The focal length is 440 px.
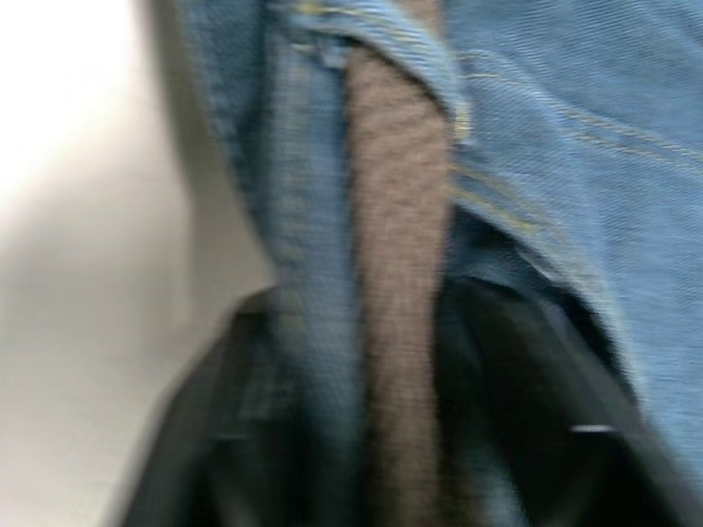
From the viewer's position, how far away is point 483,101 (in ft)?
0.33

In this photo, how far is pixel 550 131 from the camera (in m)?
0.11

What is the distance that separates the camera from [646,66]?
12.2 cm

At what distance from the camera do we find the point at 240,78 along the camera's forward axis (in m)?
0.08

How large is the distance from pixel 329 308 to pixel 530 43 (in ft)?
0.31

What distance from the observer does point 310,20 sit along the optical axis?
0.218 ft

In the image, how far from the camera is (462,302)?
7.2cm

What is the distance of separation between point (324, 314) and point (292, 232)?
0.01 metres

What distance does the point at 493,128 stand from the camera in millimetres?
99

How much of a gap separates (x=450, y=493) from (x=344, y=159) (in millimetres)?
54

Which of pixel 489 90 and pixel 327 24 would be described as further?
pixel 489 90

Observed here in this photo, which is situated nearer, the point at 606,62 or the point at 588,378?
the point at 588,378

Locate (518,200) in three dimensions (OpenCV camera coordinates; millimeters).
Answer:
(36, -14, 93)

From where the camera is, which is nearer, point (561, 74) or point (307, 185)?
point (307, 185)

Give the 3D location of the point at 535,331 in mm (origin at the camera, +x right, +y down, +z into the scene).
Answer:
(29, 11, 68)

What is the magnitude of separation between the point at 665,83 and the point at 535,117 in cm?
5.3

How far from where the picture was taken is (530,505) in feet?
0.21
